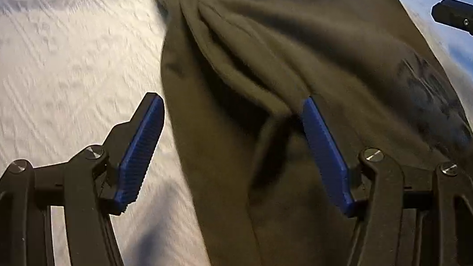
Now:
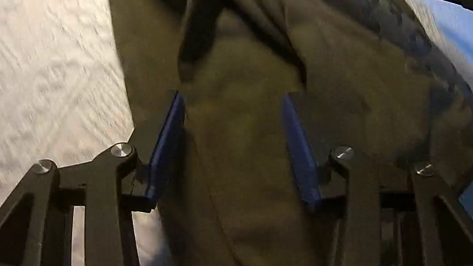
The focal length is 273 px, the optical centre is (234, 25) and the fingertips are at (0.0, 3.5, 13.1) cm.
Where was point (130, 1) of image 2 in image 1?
[193, 116]
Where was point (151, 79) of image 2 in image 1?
[222, 208]
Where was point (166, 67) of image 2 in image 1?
[236, 196]
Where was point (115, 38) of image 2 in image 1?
[179, 155]
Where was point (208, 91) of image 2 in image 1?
[277, 213]
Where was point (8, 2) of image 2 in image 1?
[49, 93]
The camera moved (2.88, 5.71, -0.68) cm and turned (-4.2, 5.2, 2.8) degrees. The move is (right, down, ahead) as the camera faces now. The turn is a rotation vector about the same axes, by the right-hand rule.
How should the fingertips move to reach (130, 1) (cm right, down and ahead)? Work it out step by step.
In image 1: (193, 116)
Lens distortion: small
Without the rotation = (193, 116) rotated by (4.2, -5.2, -2.8) degrees = (172, 98)
Disparity in y = 98 - 1 = 97 px
Pixels from centre = 98 - 25 = 73 px
Depth = (focal length × move down - pixels from centre × move ahead) / disparity = (273 × 5.71 - 73 × (-0.68)) / 97 = (1558.83 - (-49.64)) / 97 = 1608.47 / 97 = 16.6 cm
Right of the camera ≈ -6.7 cm
Down from the camera ≈ -1.5 cm
From the fingertips = (right, down, depth) - fingertips = (-6.7, -1.5, 16.6) - (0.0, 3.5, 13.1) = (-6.7, -5.0, 3.5) cm
Between the fingers? no
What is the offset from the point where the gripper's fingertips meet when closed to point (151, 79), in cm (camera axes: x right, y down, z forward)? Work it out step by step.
In image 1: (222, 208)
Lens distortion: too large to triangulate
Estimated depth ≈ 13.8 cm
Right of the camera ≈ -4.4 cm
Down from the camera ≈ 2.9 cm
From the fingertips = (right, down, depth) - fingertips = (-4.4, 2.9, 13.8) - (0.0, 3.5, 13.1) = (-4.4, -0.6, 0.7) cm
Between the fingers? maybe
